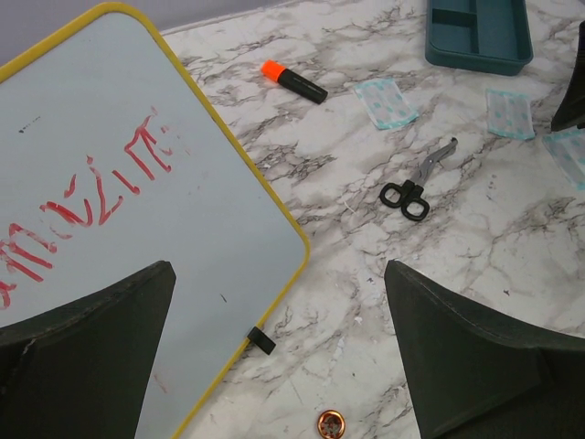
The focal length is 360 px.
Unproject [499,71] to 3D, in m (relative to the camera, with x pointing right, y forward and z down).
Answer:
(0.312, 0.541, -0.232)

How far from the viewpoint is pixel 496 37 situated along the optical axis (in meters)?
0.58

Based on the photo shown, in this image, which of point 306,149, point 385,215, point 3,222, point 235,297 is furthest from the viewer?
point 306,149

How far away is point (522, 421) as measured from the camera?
2.52 inches

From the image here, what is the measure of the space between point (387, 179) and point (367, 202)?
0.143 ft

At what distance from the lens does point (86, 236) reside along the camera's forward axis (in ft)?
0.79

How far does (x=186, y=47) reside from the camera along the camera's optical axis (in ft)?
1.86

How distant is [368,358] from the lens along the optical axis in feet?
1.20

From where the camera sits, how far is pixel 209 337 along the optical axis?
1.042ft

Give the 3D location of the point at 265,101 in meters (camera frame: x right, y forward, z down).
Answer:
(-0.043, 0.516, -0.176)

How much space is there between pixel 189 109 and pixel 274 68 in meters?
0.29

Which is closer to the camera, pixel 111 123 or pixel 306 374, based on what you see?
pixel 111 123

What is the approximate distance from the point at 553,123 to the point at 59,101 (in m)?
0.52

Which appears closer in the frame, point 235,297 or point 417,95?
point 235,297

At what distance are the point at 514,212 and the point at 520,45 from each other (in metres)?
0.31

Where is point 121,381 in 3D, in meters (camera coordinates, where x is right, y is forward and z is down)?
(-0.052, 0.105, 0.047)

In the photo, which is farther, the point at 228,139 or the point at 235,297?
the point at 235,297

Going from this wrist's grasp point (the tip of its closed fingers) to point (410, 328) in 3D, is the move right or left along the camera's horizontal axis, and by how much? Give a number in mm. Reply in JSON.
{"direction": "right", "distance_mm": 45}

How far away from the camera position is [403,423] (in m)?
0.34

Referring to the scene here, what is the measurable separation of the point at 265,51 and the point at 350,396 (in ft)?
1.64

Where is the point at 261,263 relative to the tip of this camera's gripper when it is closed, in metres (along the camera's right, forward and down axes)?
(-0.025, 0.194, 0.019)

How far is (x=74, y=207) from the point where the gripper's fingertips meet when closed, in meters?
0.17

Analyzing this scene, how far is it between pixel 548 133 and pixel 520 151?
60mm

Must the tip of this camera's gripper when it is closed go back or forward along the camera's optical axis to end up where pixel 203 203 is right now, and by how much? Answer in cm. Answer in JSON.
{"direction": "forward", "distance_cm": 14.5}

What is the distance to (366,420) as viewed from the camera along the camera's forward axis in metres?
0.34

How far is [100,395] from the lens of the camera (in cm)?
9.4

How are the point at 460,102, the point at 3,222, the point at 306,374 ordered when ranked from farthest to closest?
the point at 460,102 > the point at 306,374 > the point at 3,222
